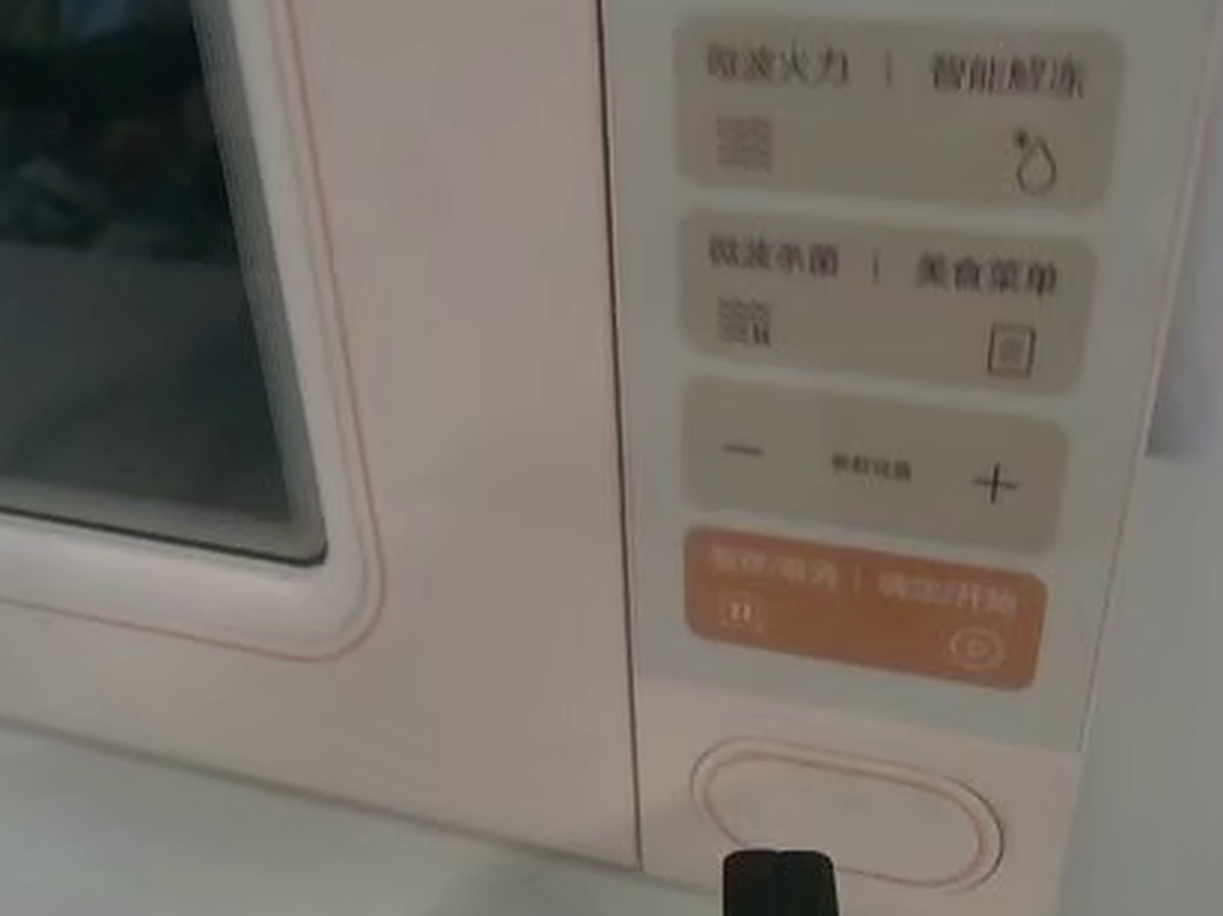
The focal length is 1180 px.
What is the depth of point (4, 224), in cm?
21.3
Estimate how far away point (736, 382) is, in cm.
17.6
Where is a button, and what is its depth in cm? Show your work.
Location: (888, 468)
Edge pixels: (686, 443), (1061, 490)
Apparent size = √((1061 − 686)² + (490 − 443)²) = 378 px
Actual size ≈ 5.7 cm
Depth = focal length × actual size / apparent size = 1180 × 5.7 / 378 = 17.8 cm
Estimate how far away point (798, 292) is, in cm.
16.6
